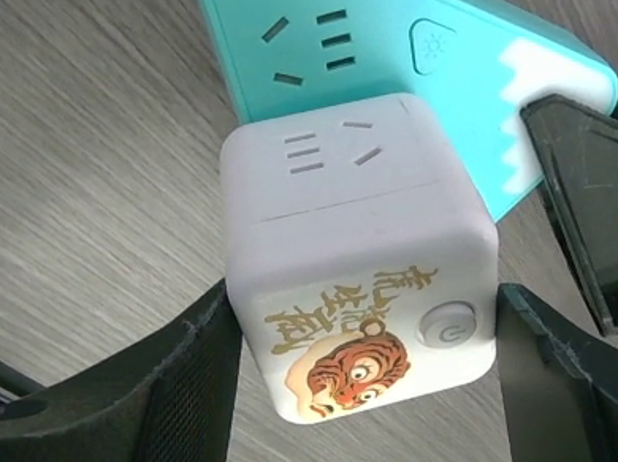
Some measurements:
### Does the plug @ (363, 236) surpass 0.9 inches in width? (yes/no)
Yes.

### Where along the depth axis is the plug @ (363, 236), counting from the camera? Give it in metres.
About 0.13 metres.

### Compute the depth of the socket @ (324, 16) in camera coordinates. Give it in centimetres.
About 16 centimetres.

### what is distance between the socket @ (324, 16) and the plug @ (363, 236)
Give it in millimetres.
About 62 millimetres.

